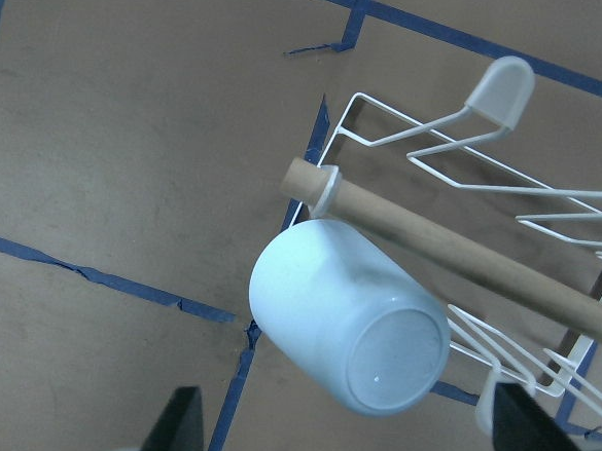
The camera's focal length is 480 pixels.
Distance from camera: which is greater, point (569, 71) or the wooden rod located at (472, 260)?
point (569, 71)
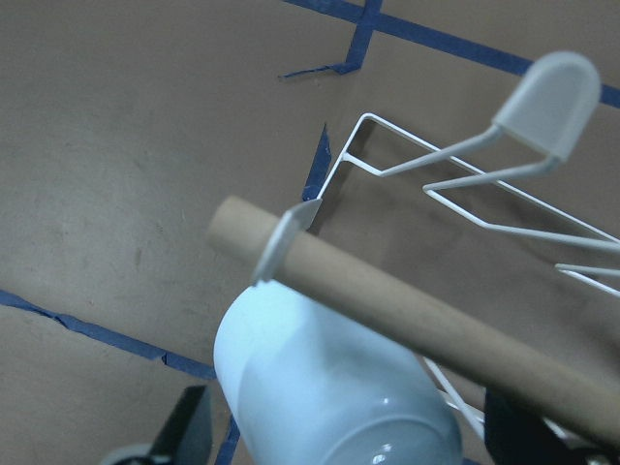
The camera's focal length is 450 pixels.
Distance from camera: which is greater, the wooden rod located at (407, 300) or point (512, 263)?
point (512, 263)
